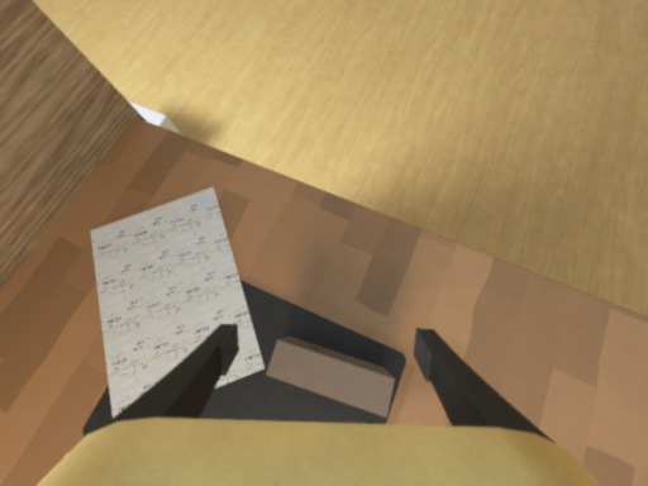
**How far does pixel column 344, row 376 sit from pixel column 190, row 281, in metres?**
0.27

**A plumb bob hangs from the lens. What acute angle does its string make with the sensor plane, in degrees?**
73

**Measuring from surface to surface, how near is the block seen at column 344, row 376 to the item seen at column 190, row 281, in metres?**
0.02

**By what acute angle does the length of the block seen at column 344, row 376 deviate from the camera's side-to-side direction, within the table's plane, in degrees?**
17

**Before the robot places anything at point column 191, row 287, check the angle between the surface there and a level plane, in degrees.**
0

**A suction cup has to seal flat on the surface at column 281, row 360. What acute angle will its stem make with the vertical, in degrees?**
0

